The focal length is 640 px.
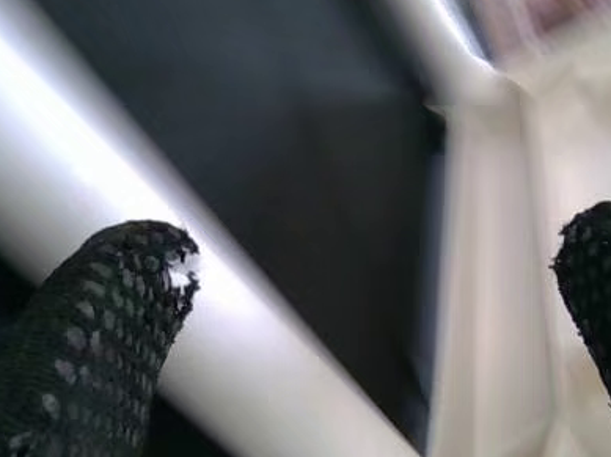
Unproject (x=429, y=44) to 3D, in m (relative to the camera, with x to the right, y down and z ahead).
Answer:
(0.078, -0.116, 0.397)

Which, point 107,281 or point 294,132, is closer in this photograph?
point 107,281

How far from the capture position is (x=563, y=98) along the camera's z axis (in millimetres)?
376

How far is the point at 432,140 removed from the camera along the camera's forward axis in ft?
1.336

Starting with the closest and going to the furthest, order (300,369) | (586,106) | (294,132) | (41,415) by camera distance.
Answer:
(41,415)
(300,369)
(294,132)
(586,106)

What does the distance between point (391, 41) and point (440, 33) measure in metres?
0.031

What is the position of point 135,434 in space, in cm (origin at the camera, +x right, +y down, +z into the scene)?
(-2.1, 2.5, 7.8)

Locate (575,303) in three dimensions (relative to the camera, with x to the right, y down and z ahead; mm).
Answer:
(40, 11, 94)

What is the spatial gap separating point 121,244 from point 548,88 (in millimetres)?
346

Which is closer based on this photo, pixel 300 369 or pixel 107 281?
pixel 107 281

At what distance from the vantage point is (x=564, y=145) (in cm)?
37.7

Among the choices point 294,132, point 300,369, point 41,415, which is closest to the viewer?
point 41,415

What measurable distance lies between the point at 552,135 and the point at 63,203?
31.8cm

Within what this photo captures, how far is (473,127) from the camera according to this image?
388mm

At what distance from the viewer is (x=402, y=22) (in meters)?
0.402

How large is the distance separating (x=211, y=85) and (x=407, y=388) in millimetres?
152

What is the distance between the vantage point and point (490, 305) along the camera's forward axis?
29.6 centimetres

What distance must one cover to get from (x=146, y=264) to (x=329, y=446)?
0.088 metres

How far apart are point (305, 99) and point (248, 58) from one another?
3.9cm

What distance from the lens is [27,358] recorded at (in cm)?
6.4

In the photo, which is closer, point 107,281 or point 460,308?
point 107,281

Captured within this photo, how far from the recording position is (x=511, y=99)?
0.387 m

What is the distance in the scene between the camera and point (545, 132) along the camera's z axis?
1.201 ft
